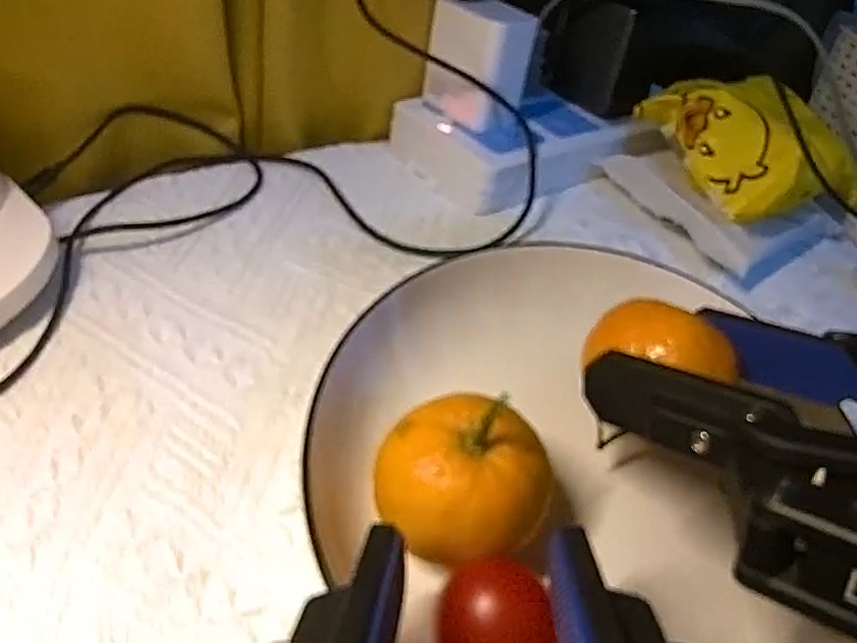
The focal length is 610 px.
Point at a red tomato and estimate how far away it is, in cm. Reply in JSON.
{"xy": [494, 616], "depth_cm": 12.0}
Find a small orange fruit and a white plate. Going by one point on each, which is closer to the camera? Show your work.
Small orange fruit: at (461, 472), depth ≈ 13.3 cm
White plate: at (500, 320), depth ≈ 20.1 cm
Comparison: 13.3 < 20.1
Closer: small orange fruit
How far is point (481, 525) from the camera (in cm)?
13.3
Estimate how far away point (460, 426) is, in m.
0.138
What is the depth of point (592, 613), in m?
0.091
